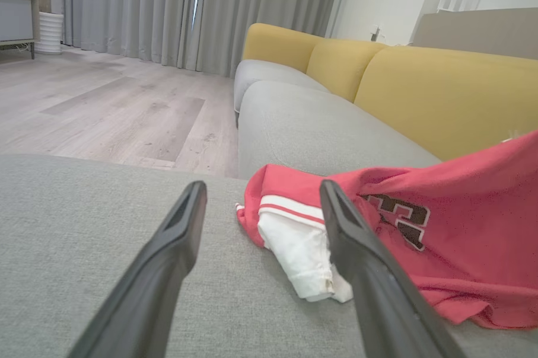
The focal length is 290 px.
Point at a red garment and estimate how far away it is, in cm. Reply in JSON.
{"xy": [489, 210], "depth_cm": 26.0}
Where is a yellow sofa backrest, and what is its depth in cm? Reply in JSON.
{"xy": [459, 99], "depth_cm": 88.3}
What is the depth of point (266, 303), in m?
0.216
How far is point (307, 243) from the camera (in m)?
0.226
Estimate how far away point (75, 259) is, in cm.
22.0
